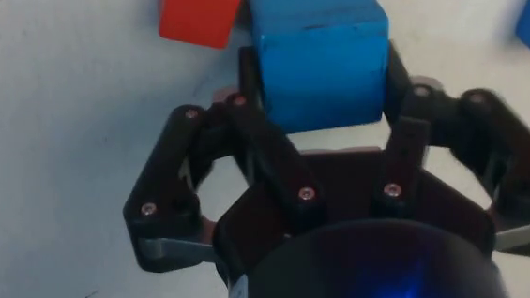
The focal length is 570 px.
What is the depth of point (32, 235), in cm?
33.7
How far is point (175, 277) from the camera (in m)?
0.375
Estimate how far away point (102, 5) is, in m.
0.254
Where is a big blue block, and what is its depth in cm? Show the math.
Location: (320, 25)
Edge pixels: (259, 59), (388, 42)
Apparent size = √((388 - 259)² + (59 - 42)²) = 130 px
Actual size ≈ 4.8 cm
Depth = focal length × actual size / apparent size = 570 × 4.8 / 130 = 21.0 cm
